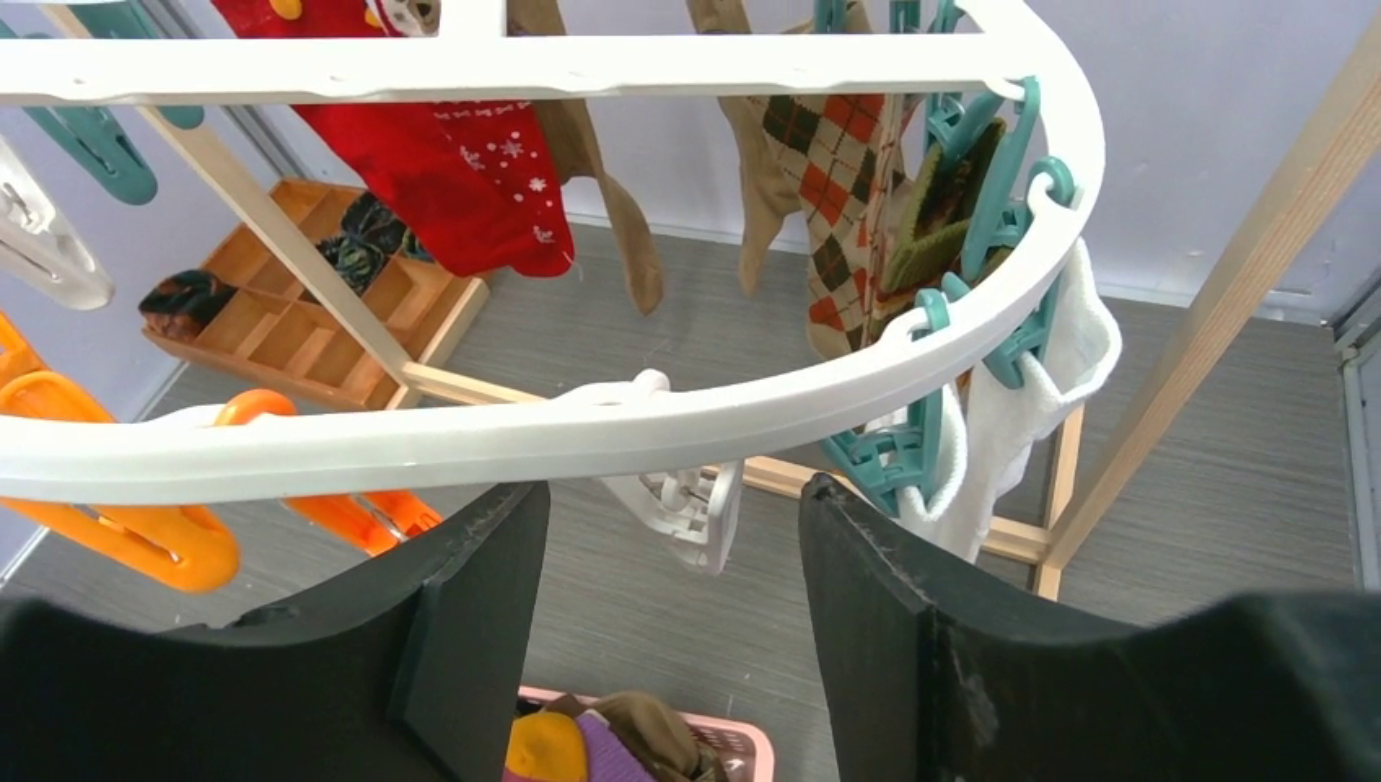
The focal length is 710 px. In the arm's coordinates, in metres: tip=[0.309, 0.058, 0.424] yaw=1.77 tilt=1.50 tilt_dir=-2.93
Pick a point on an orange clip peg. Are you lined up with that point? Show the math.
Orange clip peg: at (175, 544)
Where the gripper would land if it went straight down: (667, 485)
Error right in the picture ≈ -0.109 m
Error up in the picture ≈ -0.009 m
Picture right, in the arm's axes = (cos(yaw), sin(yaw)) = (cos(1.77), sin(1.77)) = (-0.198, 0.980)
Picture up, in the arm's axes = (-sin(yaw), cos(yaw)) = (-0.980, -0.198)
Move = error right * picture right + error up * picture up = -0.109 * (-0.198, 0.980) + (-0.009) * (-0.980, -0.198) = (0.030, -0.105) m
Target = tip + move = (0.309, 0.058) + (0.030, -0.105) = (0.339, -0.047) m
Length of the move = sqrt(0.030^2 + (-0.105)^2) = 0.109 m
Lined up (within 0.02 m)? 0.109 >= 0.02, so no
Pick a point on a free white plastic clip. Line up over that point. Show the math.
Free white plastic clip: at (44, 256)
Where the gripper would land if it went straight down: (667, 485)
Error right in the picture ≈ -0.181 m
Error up in the picture ≈ 0.079 m
Picture right, in the arm's axes = (cos(yaw), sin(yaw)) = (cos(1.77), sin(1.77)) = (-0.198, 0.980)
Picture up, in the arm's axes = (-sin(yaw), cos(yaw)) = (-0.980, -0.198)
Move = error right * picture right + error up * picture up = -0.181 * (-0.198, 0.980) + 0.079 * (-0.980, -0.198) = (-0.042, -0.193) m
Target = tip + move = (0.309, 0.058) + (-0.042, -0.193) = (0.267, -0.135) m
Length of the move = sqrt((-0.042)^2 + (-0.193)^2) = 0.198 m
Lined up to begin with (within 0.02 m)? 0.198 >= 0.02, so no
